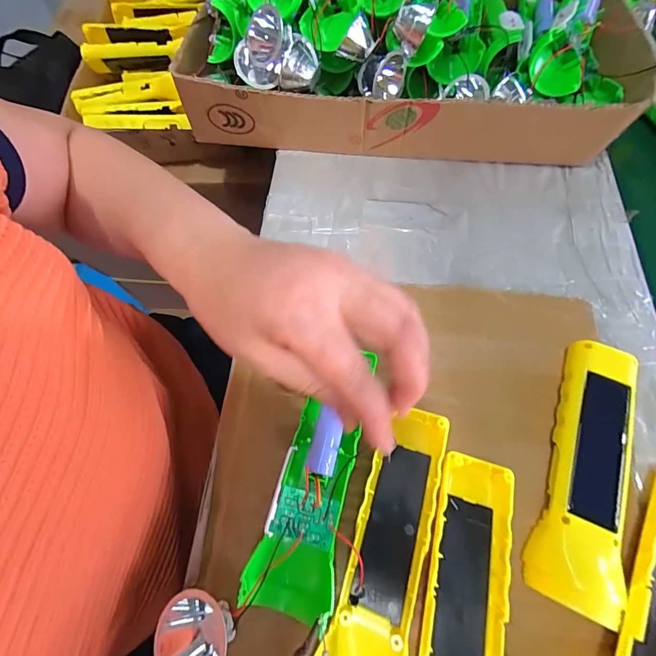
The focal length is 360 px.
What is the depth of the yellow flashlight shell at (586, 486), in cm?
23.6
